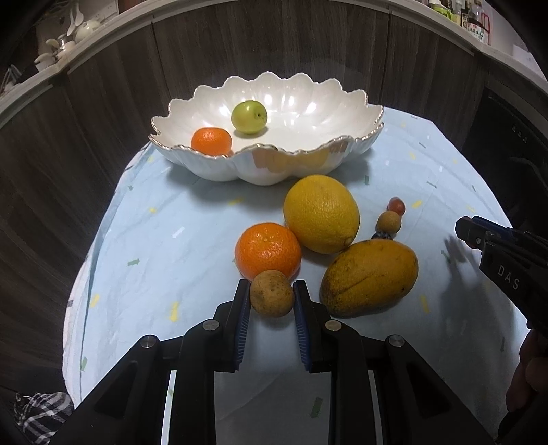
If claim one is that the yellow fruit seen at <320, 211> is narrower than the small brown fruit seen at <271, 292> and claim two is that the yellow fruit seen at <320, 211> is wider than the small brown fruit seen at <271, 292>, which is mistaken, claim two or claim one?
Claim one
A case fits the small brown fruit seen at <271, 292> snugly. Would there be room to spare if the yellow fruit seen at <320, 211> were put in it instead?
No
